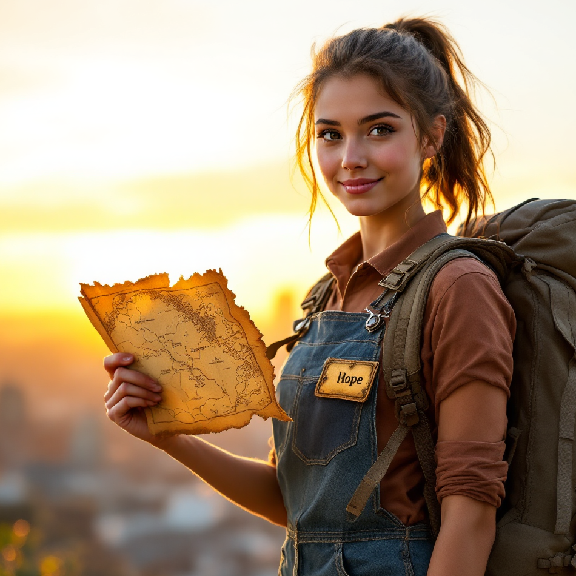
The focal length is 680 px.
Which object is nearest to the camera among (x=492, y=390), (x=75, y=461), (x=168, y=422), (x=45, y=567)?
(x=492, y=390)

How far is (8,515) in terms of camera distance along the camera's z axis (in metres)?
15.1

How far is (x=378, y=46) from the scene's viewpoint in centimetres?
167

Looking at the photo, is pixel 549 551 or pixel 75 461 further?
pixel 75 461

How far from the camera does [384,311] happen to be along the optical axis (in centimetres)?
152

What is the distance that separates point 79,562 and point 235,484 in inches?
192

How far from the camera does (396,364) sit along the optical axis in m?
1.40

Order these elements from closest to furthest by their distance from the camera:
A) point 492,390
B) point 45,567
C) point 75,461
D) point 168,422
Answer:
1. point 492,390
2. point 168,422
3. point 45,567
4. point 75,461

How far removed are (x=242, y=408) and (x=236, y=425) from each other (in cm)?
4

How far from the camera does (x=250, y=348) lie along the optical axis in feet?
4.90

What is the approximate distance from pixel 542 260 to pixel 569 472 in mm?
460

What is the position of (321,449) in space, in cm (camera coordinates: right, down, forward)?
(7, 36, 153)

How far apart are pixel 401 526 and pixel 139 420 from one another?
26.2 inches

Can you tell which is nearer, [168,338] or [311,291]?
[168,338]

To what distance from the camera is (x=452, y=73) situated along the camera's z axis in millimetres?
1859

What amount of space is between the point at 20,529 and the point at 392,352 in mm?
5120

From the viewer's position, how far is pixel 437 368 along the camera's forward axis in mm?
1363

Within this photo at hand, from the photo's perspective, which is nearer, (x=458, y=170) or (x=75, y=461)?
(x=458, y=170)

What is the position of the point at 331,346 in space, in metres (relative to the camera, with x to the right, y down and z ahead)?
(0.10, 0.14, 1.61)

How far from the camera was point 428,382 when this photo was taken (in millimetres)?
1401

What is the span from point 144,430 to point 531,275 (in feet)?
3.18

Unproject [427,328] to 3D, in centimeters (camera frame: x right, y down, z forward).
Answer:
(28, 8, 140)

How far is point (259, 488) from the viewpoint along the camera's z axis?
189 centimetres
